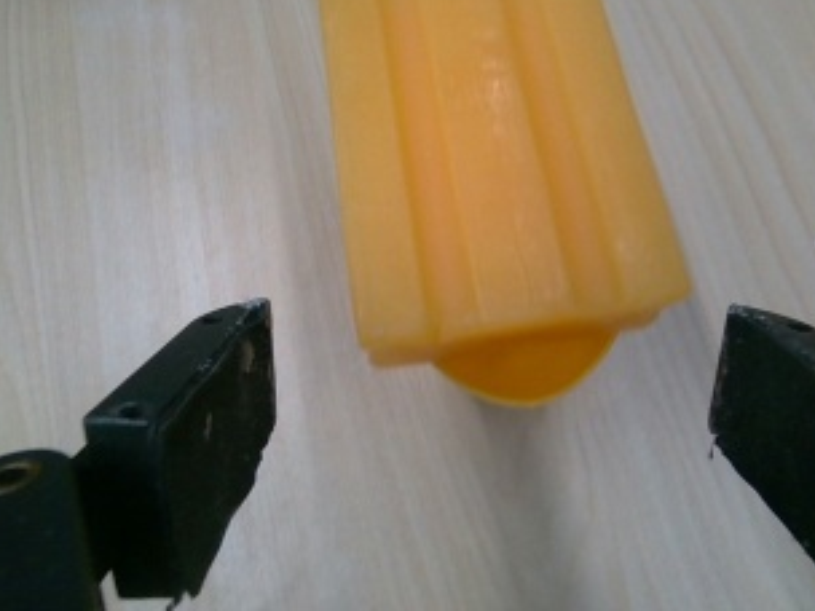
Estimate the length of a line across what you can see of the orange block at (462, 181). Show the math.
Physical size ≈ 7.0 cm
Edges: (340, 196), (649, 160)
Apparent size = √((649 - 340)² + (196 - 160)²) = 311 px
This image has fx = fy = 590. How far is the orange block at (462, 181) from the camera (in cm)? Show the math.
Distance from the camera = focal length · physical size / apparent size = 590 · 7.0 / 311 = 13.3 cm
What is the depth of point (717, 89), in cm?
23.8
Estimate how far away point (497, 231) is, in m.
0.13
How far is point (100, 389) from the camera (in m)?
0.20
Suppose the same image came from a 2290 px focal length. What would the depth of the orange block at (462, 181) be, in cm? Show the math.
Distance from the camera = focal length · physical size / apparent size = 2290 · 7.0 / 311 = 51.5 cm
